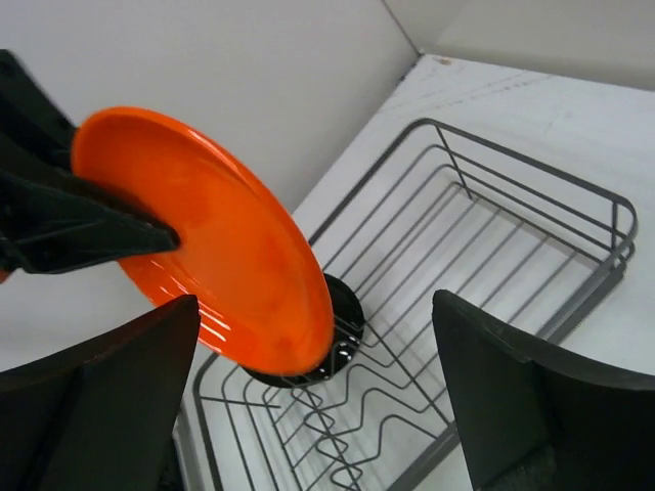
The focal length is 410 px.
<question>How far is the orange plate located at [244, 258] beyond where the jaws currently end, along the gripper axis?
1. 2.7 cm 2. 4.2 cm 3. 1.7 cm</question>
<answer>2</answer>
<question>How far is the rack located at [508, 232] beyond where the jaws currently end, along the gripper axis?
1. 33.2 cm 2. 87.6 cm 3. 53.9 cm 4. 20.5 cm</question>
<answer>4</answer>
<question>To get my fingers lined up with the rack, which way and how far do I move sideways?
1. left 19.5 cm 2. right 19.5 cm</question>
<answer>2</answer>
<question>How far left/right must the TCP travel to sit in line with the orange plate?
1. right 3.6 cm 2. left 3.6 cm</question>
<answer>2</answer>
